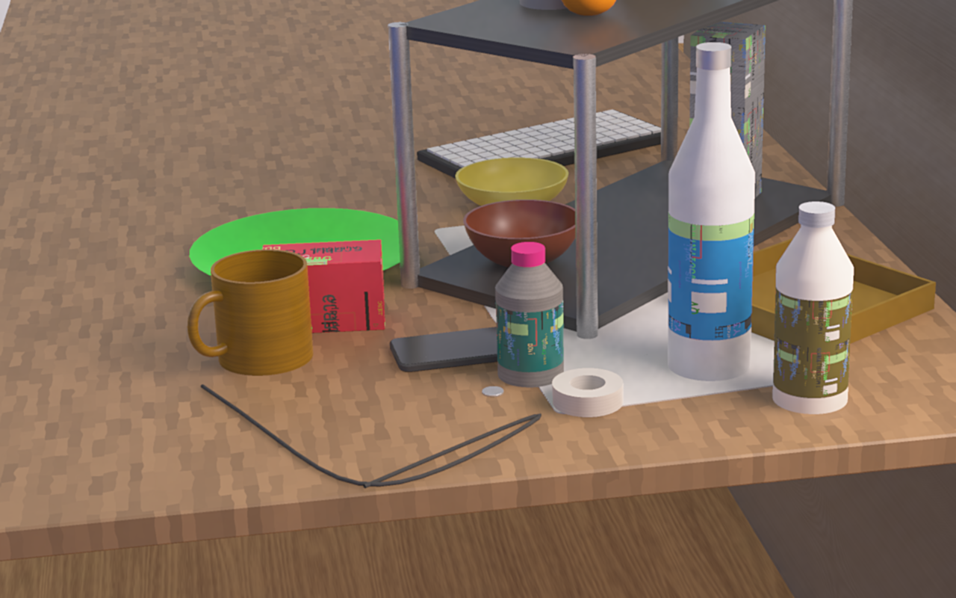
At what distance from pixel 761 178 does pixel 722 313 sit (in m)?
0.495

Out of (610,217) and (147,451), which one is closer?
(147,451)

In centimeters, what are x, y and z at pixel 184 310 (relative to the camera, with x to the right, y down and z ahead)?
(-29.9, 1.2, 192.9)

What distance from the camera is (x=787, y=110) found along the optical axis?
116.43 inches

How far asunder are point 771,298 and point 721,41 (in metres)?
0.319

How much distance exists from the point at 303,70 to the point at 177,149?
1.311 feet

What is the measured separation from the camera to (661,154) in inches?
90.38

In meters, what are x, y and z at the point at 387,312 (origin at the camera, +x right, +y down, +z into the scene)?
(-0.091, 0.014, 1.906)

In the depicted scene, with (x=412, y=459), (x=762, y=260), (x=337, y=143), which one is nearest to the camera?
(x=412, y=459)

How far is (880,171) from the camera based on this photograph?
101.12 inches

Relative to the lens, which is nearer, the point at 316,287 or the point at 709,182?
the point at 709,182

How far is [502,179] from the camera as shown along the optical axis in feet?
7.367

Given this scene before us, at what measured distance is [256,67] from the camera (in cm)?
282.0

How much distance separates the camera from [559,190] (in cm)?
217.1

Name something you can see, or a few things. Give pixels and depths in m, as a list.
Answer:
- phone (445, 350): 1.789 m

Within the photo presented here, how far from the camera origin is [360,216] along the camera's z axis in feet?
6.978

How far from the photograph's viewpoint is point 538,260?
1699 millimetres

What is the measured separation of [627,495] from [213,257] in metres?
0.642
